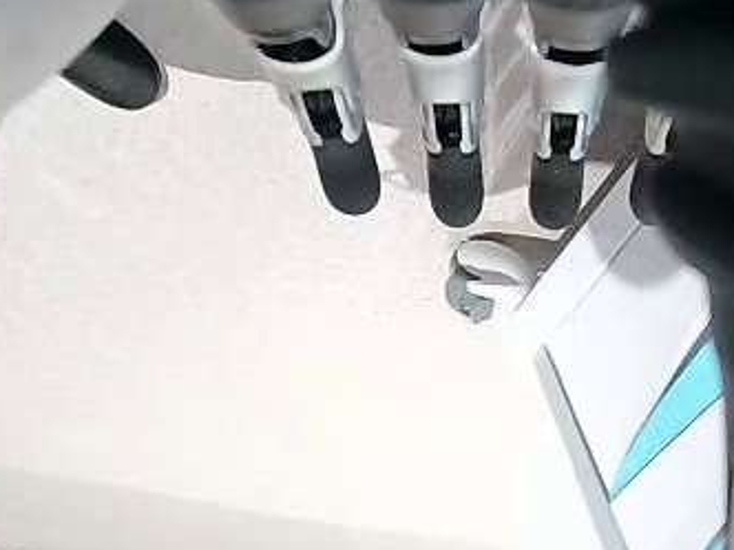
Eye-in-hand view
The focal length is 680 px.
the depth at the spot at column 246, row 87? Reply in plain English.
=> The distance between the lens and the spot at column 246, row 87 is 76 cm.
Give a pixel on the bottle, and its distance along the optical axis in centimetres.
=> I can't tell, because I don't see any bottle.
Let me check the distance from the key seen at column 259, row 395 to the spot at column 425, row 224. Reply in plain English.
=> No key in view, so I can't say.
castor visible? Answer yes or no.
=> Yes
